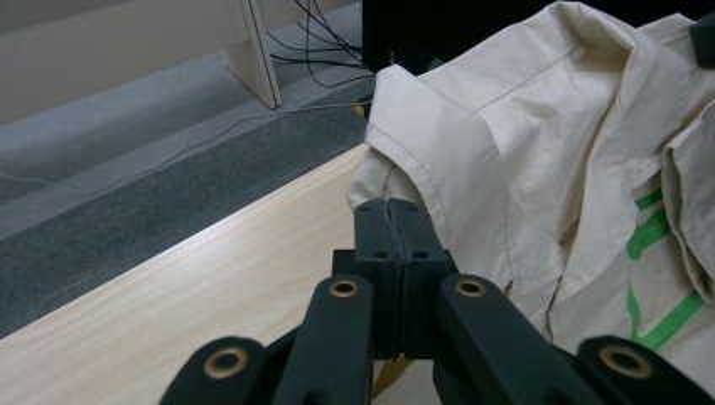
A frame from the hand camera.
Checking the spot at pixel x=451, y=39 against the spot at pixel x=181, y=110, the one with less depth is the spot at pixel x=451, y=39.
The z-distance from the camera to the spot at pixel x=211, y=319 is 0.28 meters.
The direct distance between the spot at pixel x=110, y=19 and the spot at pixel x=258, y=142 works out to 0.62 meters.
